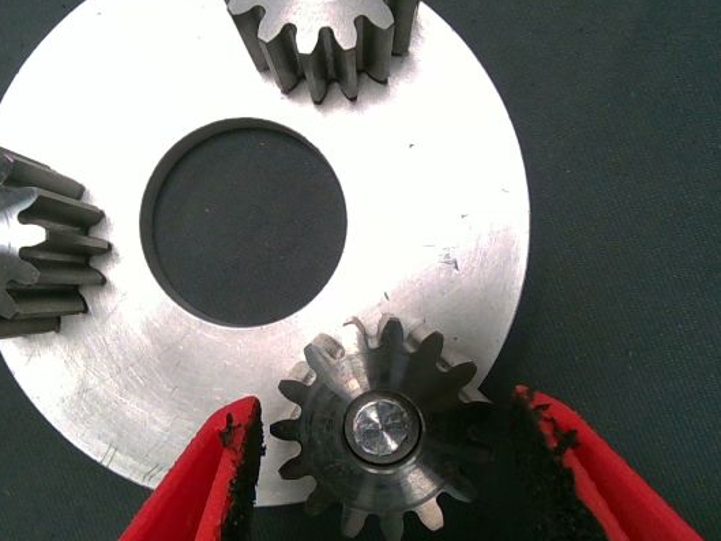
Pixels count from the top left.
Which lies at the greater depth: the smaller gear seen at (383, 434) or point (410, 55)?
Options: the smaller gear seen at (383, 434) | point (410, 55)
point (410, 55)
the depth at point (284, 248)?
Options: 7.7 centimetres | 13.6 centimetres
13.6 centimetres
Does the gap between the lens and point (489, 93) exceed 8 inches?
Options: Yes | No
No
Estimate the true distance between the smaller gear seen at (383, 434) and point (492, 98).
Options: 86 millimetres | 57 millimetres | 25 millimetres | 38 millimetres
86 millimetres
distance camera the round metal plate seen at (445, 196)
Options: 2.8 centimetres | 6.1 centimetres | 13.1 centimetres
13.1 centimetres
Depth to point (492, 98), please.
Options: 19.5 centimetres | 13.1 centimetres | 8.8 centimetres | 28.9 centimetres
13.1 centimetres
